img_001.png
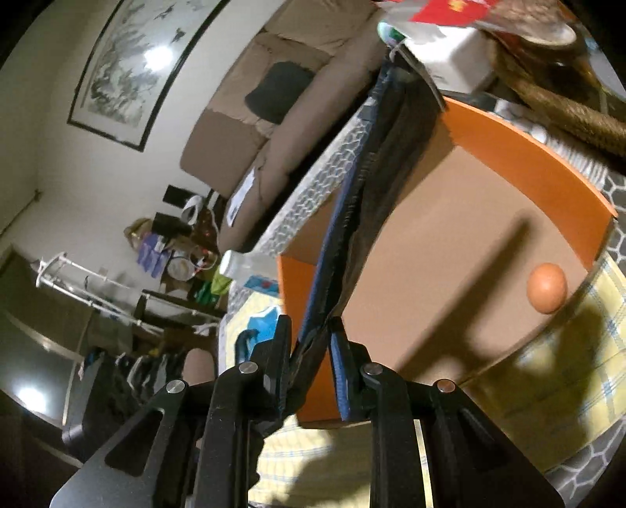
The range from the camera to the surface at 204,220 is 143.0 cm.
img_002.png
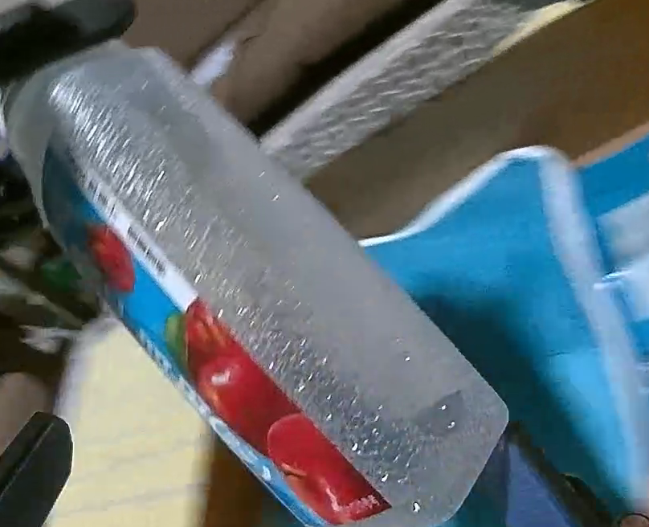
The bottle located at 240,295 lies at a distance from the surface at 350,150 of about 19.3 cm.
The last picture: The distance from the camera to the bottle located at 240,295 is 11.1 cm.
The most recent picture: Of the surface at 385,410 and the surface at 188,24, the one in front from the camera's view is the surface at 385,410.
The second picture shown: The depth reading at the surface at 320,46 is 99.2 cm.
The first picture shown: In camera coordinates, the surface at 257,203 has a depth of 113.9 cm.
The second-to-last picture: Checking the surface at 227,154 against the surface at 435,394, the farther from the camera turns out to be the surface at 227,154.
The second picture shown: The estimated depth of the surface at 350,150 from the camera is 28.6 cm.
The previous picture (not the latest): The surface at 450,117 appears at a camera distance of 19.5 cm.
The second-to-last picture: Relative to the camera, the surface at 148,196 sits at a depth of 172.5 cm.
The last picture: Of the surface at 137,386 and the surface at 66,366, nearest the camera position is the surface at 137,386.
